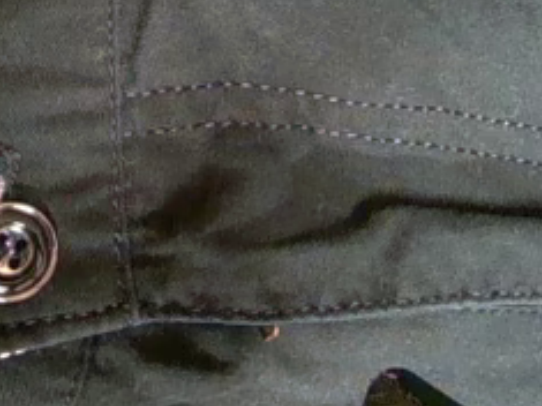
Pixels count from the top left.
the dark button at (3, 257) camera range (inches): 5
viewer distance to point (238, 102) (inches): 5
point (68, 183) camera depth (inches): 5
farther from viewpoint point (146, 44) vs point (374, 217): point (374, 217)
